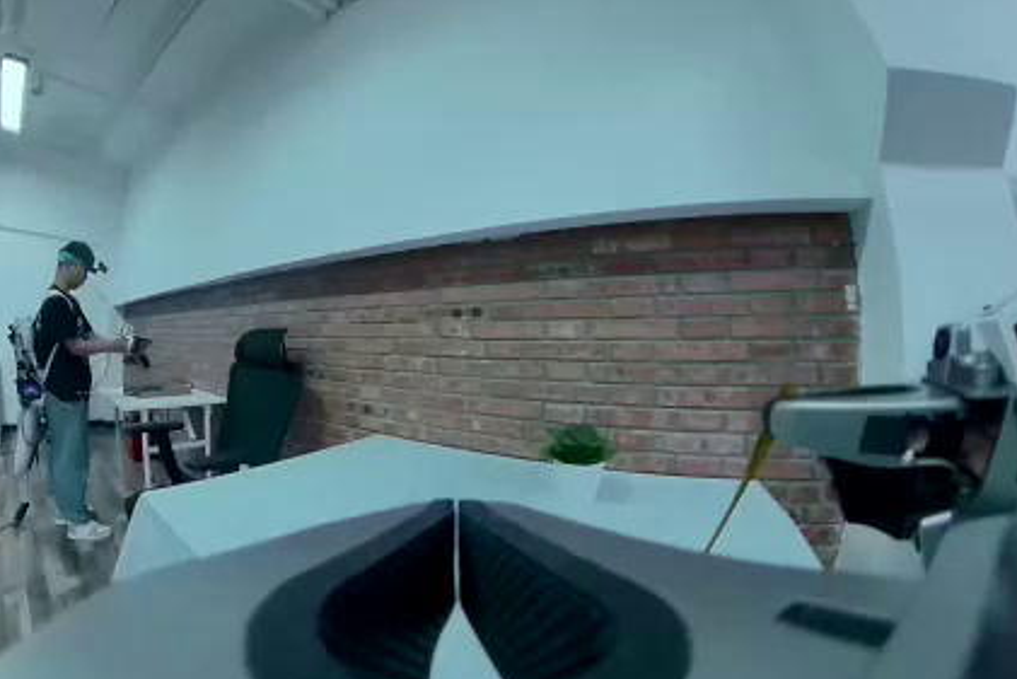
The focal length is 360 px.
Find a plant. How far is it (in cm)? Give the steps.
Position in the image: (576, 445)
Endpoints: (549, 445), (612, 445)
Apparent size = 612 - 549 = 63 px
True size ≈ 13.0 cm
Depth = focal length × true size / apparent size = 360 × 13.0 / 63 = 74.3 cm
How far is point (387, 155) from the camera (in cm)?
120.5
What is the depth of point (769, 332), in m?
0.745
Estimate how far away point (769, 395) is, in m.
0.732
